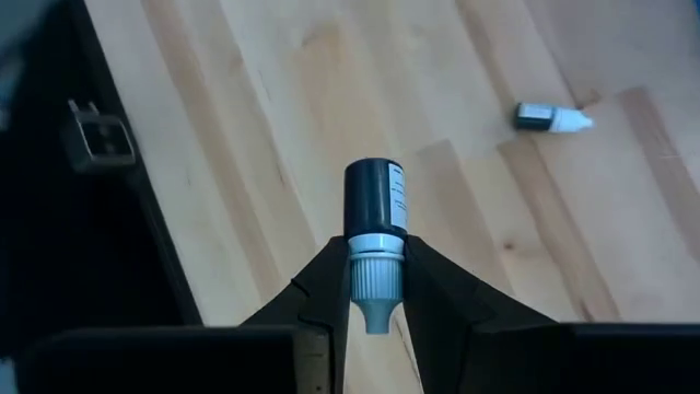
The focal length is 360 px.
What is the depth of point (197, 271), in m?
0.341
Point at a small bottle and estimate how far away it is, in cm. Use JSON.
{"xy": [538, 116], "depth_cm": 23.7}
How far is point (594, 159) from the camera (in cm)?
24.5
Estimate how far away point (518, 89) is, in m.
0.256
